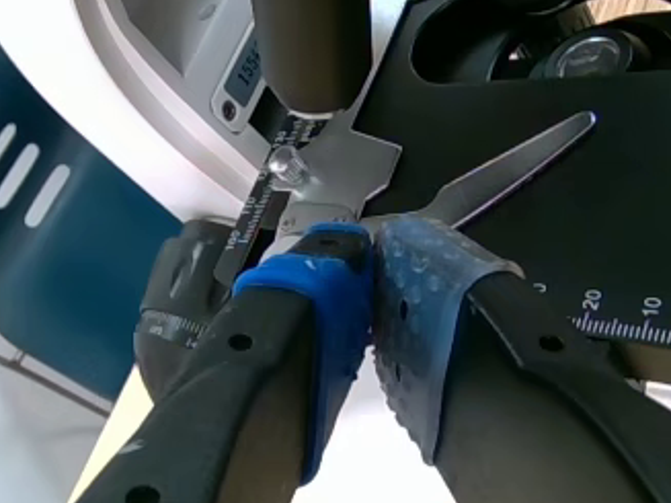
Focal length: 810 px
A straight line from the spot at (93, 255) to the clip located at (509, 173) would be 105.7 cm long.
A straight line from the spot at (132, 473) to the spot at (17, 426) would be 119.9 cm long.
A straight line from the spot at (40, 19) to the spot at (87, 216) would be 102.9 cm long.
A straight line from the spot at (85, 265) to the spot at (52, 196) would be 13.5 cm long.
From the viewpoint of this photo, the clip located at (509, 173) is 15.9 cm away.
